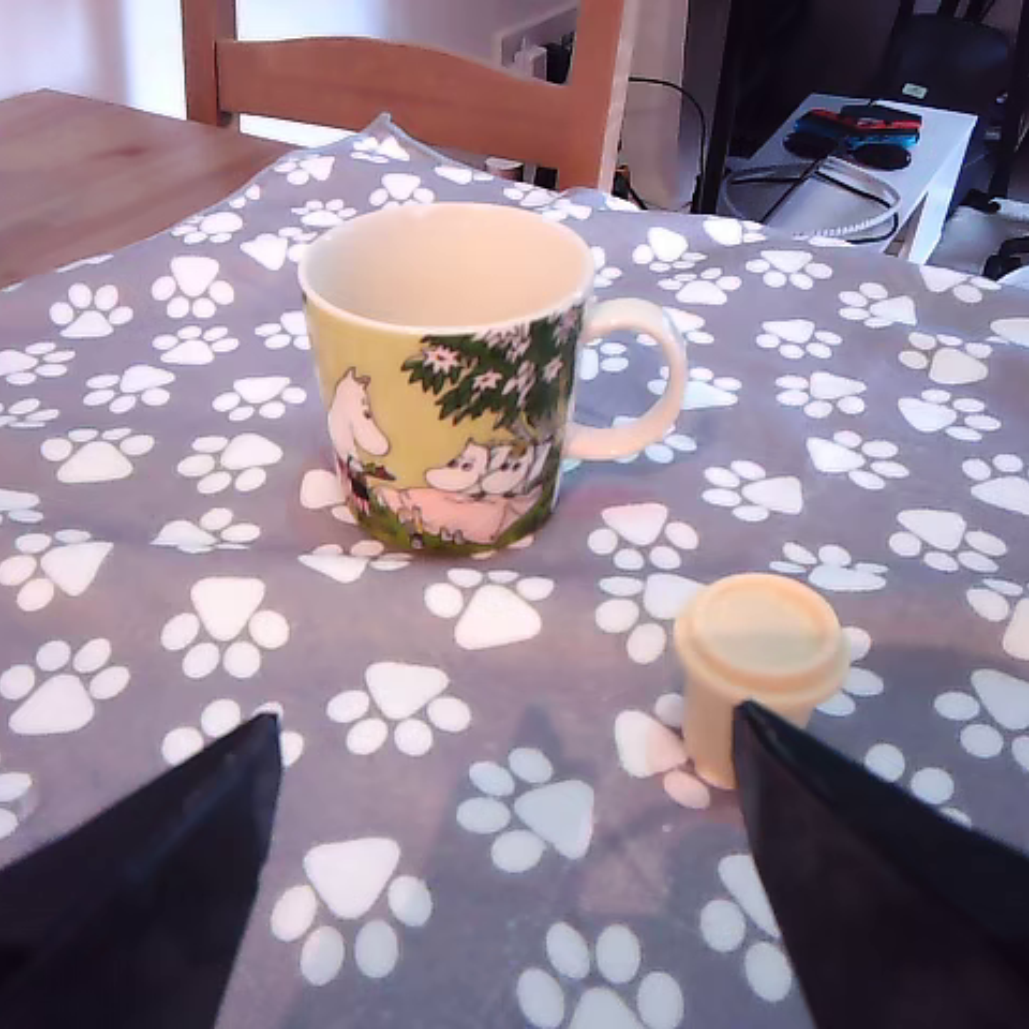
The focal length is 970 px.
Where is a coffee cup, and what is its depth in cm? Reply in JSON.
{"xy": [451, 376], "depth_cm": 24.8}
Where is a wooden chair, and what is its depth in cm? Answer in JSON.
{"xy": [416, 86], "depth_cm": 63.2}
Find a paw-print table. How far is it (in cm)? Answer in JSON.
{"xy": [52, 537], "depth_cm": 29.3}
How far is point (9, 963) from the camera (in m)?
0.07
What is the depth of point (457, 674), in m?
0.25
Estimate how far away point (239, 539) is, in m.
0.30
